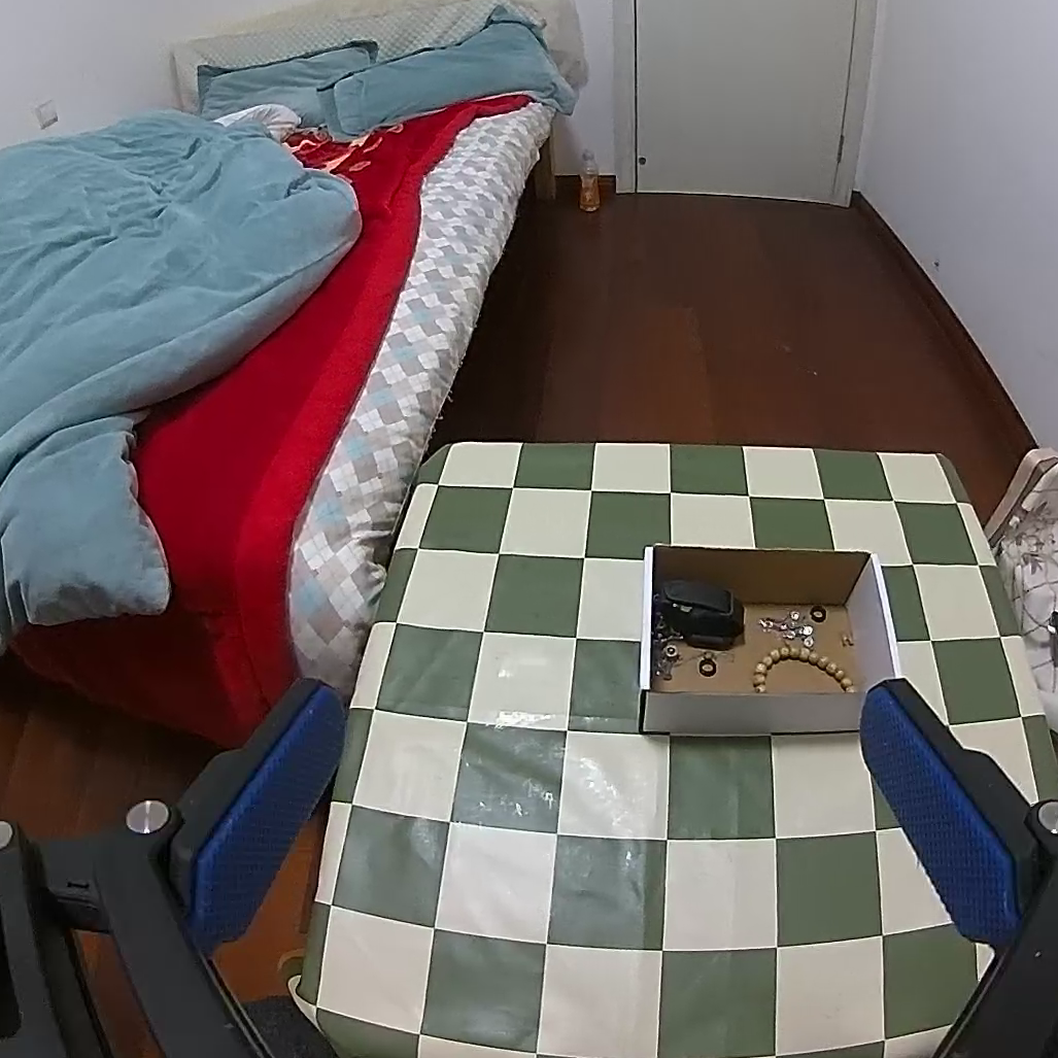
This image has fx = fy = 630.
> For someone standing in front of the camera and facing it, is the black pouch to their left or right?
left
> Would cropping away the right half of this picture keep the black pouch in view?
no
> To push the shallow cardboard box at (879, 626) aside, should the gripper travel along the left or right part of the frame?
right
